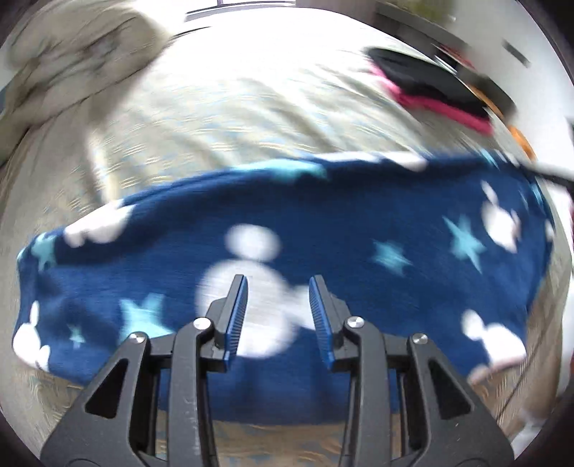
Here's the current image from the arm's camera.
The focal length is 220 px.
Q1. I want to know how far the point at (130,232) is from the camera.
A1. 190 mm

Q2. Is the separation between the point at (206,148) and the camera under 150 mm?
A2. nope

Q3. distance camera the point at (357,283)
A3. 169 mm

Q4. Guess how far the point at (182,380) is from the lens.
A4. 50 mm

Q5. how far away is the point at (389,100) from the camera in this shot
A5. 334 mm

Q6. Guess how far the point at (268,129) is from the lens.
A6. 294 mm

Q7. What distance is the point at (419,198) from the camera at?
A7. 201 mm

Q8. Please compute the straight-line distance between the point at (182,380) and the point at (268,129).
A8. 308 mm

